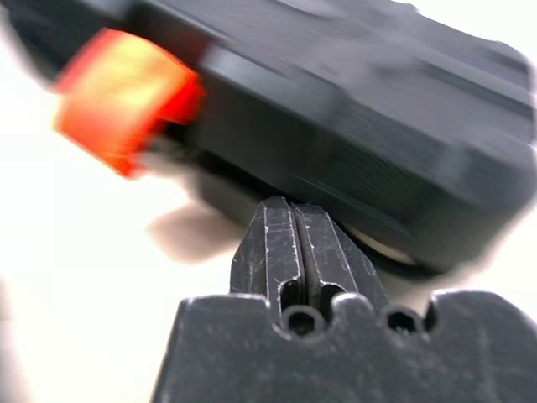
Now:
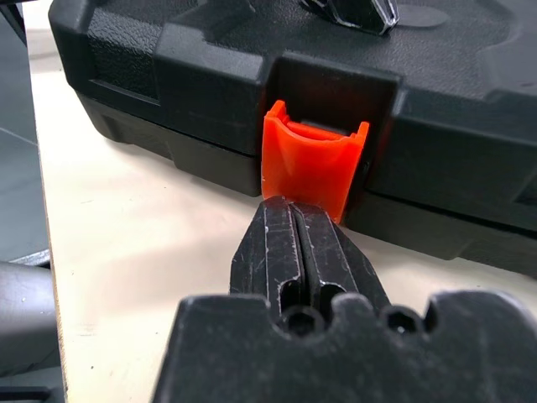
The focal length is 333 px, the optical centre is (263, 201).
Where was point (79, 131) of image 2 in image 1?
[26, 86]
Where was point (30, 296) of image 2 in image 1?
out of view
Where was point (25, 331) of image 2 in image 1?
out of view
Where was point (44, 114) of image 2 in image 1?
out of view
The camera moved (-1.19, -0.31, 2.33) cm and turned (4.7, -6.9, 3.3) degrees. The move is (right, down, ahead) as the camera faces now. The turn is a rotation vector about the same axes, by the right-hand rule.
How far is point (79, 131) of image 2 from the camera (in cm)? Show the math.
In image 1: (26, 86)
Lens distortion: small
With the camera's turn undone = (26, 86) rotated by (-4.7, 6.9, -3.3) degrees = (81, 134)
Parallax in y = 134 - 131 = 3 px, too small to triangulate
Depth ≈ 17.8 cm
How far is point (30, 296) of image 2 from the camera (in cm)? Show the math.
In image 1: out of view, so can't triangulate
Depth ≈ 28.6 cm
